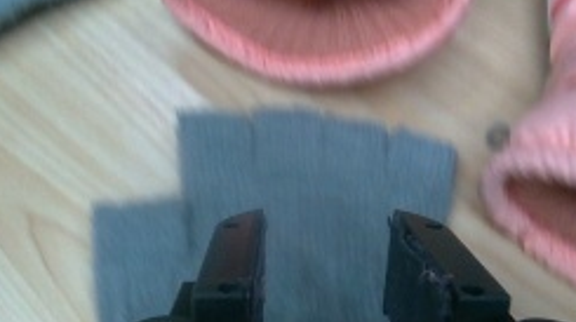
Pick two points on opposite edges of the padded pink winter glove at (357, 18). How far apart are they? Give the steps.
Physical size ≈ 9.6 cm
Edges: (177, 18), (459, 18)
Size in the image = 459 - 177 = 282 px
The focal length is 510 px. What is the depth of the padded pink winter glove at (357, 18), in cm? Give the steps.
Distance from the camera = focal length · physical size / size in the image = 510 · 9.6 / 282 = 17.4 cm
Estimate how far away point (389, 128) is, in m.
0.18
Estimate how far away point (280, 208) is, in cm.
15.8
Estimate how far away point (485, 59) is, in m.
0.20
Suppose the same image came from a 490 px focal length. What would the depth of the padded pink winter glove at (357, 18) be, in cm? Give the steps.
Distance from the camera = focal length · physical size / size in the image = 490 · 9.6 / 282 = 16.7 cm
